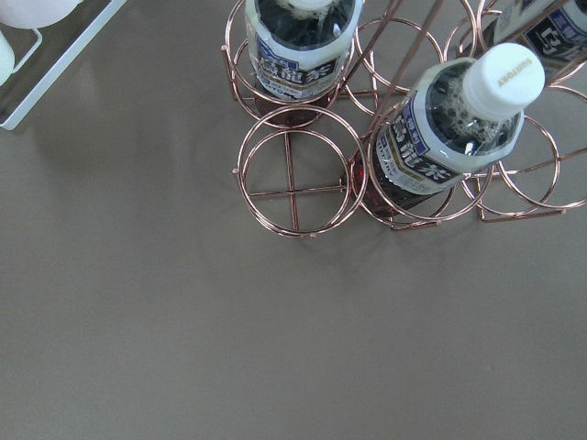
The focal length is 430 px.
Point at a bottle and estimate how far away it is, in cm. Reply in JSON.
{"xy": [457, 123], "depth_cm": 21.3}
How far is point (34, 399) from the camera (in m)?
0.371
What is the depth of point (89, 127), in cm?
39.3
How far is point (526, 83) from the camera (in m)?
0.184
